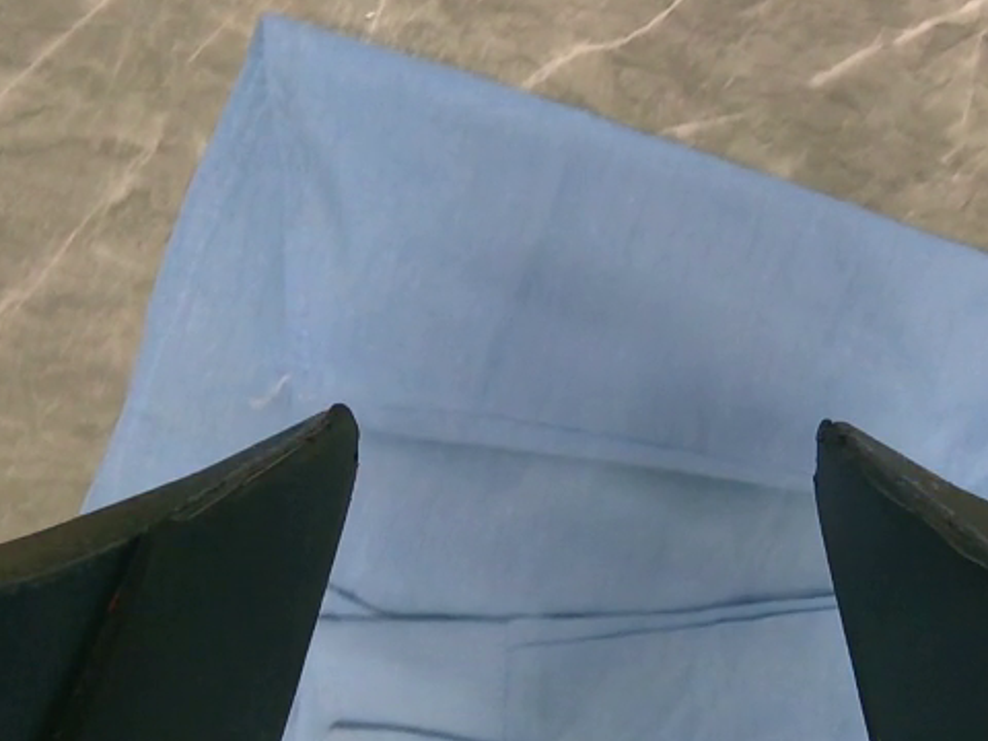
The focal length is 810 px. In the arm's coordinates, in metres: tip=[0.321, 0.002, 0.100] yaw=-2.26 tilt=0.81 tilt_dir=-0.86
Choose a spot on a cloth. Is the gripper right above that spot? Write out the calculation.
Cloth: pixel (587, 332)
Spot straight below the gripper: (544, 374)
Offset right in the image ≈ 0.013 m
Offset up in the image ≈ 0.013 m
Image right, in the arm's axes = (cos(yaw), sin(yaw)) = (cos(-2.26), sin(-2.26)) = (-0.636, -0.772)
Image up, in the arm's axes = (-sin(yaw), cos(yaw)) = (0.772, -0.636)
Move = offset right * image right + offset up * image up = 0.013 * (-0.636, -0.772) + 0.013 * (0.772, -0.636) = (0.002, -0.018) m
New position = tip + move = (0.321, 0.002) + (0.002, -0.018) = (0.323, -0.016) m
Distance to move = sqrt(0.002^2 + (-0.018)^2) = 0.018 m
Lined up (within 0.02 m)? 0.018 < 0.02, so yes
